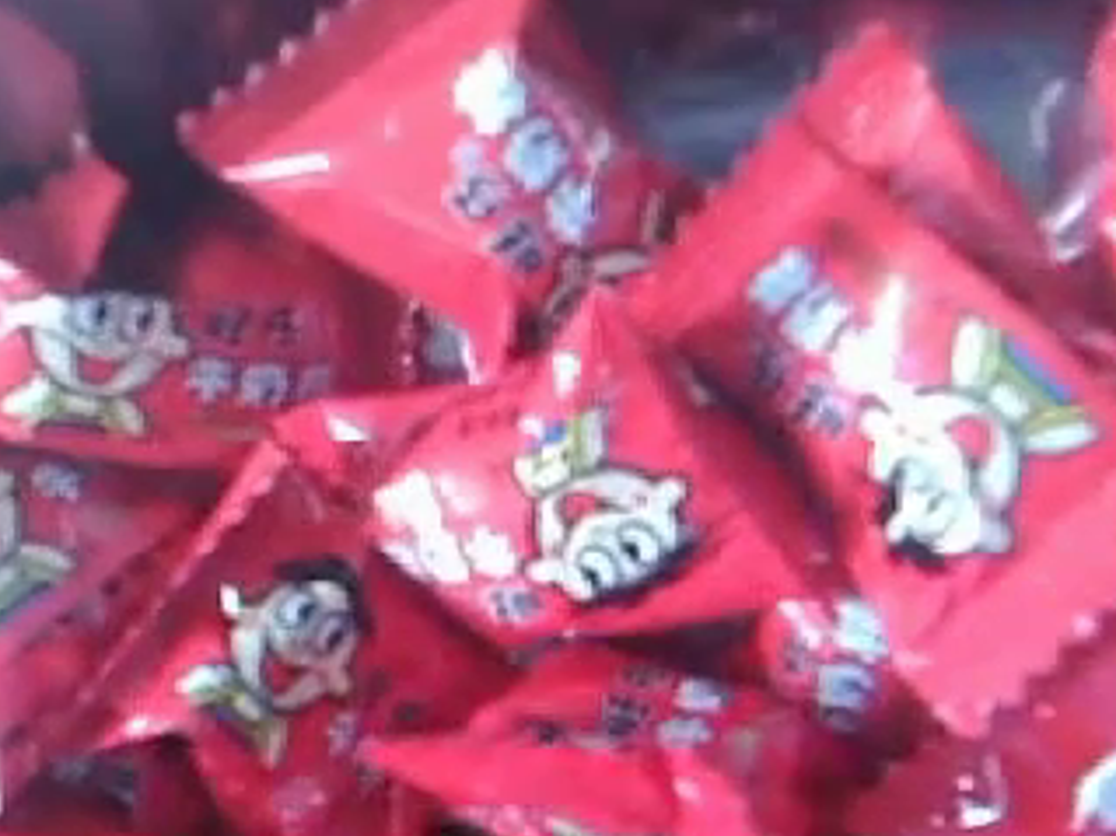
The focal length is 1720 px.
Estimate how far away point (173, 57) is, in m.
0.127
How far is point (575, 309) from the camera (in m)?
0.126
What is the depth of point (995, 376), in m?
0.110
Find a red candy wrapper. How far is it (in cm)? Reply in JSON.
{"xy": [1005, 508], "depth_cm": 11.1}
